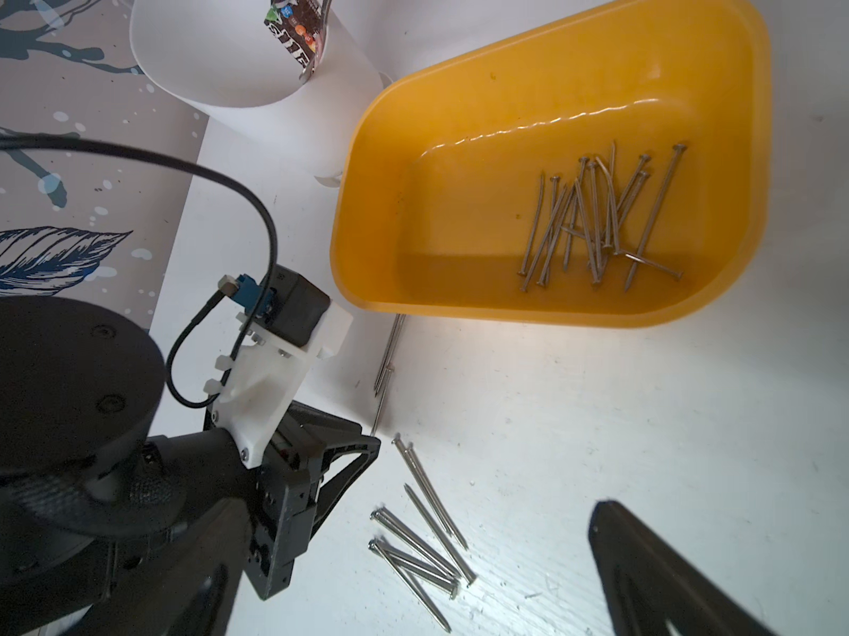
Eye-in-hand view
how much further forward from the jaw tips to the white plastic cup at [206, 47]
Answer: Around 11.0 inches to go.
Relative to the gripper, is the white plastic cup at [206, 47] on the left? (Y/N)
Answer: Y
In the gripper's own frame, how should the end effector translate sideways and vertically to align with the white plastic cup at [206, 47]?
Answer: Shift 6.8 inches left and 5.5 inches up.
